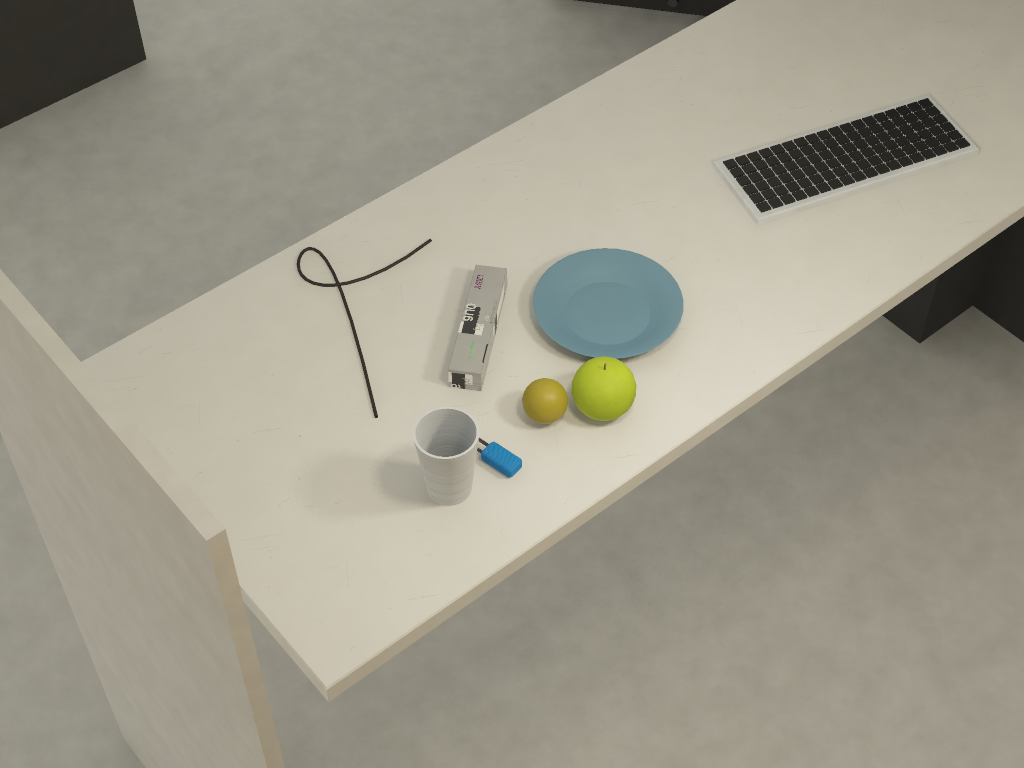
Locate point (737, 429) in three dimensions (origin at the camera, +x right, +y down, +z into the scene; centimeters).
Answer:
(43.5, 8.8, 311.4)

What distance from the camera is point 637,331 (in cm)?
209.3

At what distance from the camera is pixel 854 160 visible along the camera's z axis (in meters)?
2.28

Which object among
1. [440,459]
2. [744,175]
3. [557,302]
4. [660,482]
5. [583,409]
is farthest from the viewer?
[660,482]

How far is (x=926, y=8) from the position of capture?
99.64 inches

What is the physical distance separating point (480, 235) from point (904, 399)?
1.27 meters

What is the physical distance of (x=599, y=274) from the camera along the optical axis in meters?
2.15

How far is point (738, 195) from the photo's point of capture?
2247mm

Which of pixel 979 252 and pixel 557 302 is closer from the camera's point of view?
pixel 557 302

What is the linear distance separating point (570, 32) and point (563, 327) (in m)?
1.97

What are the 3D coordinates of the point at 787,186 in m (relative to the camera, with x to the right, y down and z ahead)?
(0.384, -0.275, 2.248)

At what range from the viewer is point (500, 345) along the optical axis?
6.838 feet

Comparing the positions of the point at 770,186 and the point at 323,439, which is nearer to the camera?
the point at 323,439

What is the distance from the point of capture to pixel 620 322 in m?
2.10

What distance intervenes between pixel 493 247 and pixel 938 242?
23.87 inches

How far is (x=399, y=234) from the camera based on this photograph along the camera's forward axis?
87.25 inches

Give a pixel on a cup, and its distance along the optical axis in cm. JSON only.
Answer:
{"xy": [447, 441], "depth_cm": 191.7}

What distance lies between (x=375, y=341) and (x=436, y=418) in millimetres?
241
